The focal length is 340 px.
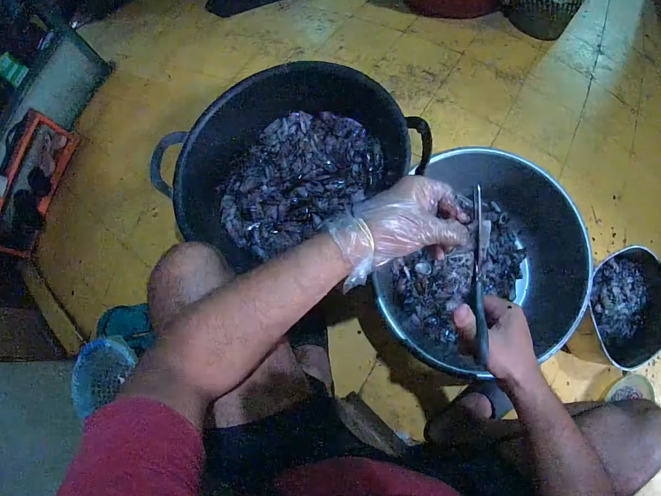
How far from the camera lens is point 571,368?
2.035ft

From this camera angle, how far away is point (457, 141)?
807 mm

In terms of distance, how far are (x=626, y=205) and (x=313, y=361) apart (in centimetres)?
93.5

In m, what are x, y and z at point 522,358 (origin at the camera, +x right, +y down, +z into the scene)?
(0.201, 0.117, 0.304)

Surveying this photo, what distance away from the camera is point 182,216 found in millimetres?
570

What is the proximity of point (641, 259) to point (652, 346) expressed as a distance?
203mm

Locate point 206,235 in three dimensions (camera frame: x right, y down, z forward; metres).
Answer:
(-0.231, -0.026, 0.603)

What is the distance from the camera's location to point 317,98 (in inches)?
25.58

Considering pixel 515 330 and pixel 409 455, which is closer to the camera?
pixel 515 330

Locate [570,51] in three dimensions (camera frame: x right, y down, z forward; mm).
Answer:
(794, -726, 822)

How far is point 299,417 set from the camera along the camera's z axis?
1.340 feet

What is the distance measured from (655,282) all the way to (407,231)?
0.646 metres

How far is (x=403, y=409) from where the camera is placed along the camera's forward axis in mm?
682

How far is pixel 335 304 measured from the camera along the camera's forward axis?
0.771 m

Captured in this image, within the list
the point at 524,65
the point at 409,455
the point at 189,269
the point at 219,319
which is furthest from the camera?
the point at 524,65

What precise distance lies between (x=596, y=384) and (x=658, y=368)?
0.858ft

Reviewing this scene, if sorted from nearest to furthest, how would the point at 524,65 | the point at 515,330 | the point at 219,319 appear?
the point at 219,319 < the point at 515,330 < the point at 524,65

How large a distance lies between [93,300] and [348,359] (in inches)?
32.94

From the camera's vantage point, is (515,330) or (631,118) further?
(631,118)

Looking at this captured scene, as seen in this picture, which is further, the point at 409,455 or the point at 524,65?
the point at 524,65

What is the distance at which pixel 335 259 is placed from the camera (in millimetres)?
310

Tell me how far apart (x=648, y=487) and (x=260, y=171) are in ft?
4.507

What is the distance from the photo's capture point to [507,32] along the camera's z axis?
2.919ft
